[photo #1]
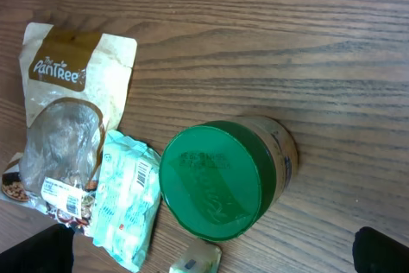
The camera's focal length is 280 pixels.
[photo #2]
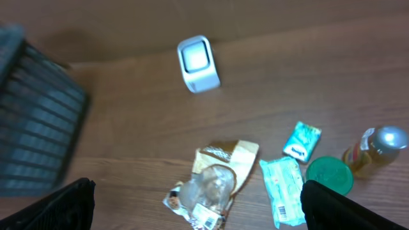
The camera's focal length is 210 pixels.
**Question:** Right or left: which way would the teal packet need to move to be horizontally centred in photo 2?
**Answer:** Left

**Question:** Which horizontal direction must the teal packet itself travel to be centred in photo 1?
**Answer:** Right

